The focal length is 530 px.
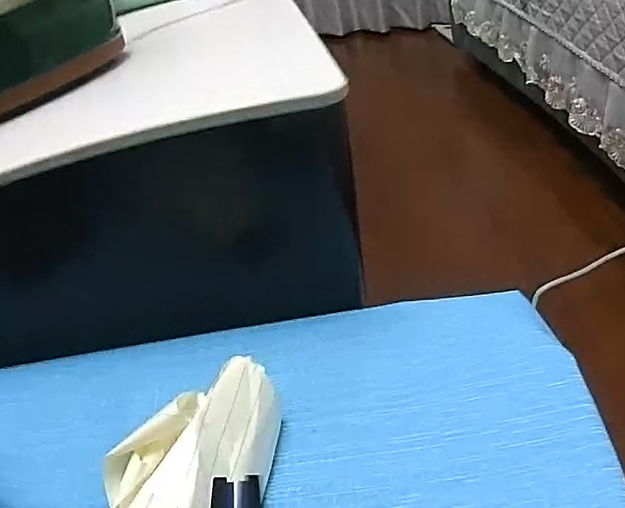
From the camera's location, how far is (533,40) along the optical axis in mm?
997

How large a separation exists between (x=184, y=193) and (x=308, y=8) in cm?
194.9

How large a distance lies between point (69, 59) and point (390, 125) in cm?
103.5

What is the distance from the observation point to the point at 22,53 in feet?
0.775

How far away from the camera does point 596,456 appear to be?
0.163 metres

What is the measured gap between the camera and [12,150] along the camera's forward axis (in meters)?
0.199

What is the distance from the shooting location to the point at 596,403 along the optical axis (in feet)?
1.775

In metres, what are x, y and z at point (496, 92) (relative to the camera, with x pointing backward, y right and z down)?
(-1.346, 0.504, -0.454)

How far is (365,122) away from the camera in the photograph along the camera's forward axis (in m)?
1.249

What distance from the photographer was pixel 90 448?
189 millimetres

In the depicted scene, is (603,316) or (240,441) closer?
(240,441)

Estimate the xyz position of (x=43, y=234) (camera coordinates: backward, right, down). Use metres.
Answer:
(-0.196, -0.108, -0.012)

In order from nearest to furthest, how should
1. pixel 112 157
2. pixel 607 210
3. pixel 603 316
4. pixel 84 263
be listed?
pixel 112 157 < pixel 84 263 < pixel 603 316 < pixel 607 210

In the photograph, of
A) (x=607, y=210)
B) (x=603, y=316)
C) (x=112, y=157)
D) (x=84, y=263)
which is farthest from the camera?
(x=607, y=210)

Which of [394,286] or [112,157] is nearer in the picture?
[112,157]

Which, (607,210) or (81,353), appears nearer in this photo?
(81,353)

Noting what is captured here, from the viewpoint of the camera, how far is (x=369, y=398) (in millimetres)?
197

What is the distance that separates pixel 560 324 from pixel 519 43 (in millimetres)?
718

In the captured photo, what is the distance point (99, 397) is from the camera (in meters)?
0.211

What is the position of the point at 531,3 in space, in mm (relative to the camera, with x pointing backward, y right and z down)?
(-956, 465, -539)

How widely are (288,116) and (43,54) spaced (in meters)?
0.155

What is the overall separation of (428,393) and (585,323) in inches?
21.71

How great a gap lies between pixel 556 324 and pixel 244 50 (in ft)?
1.832
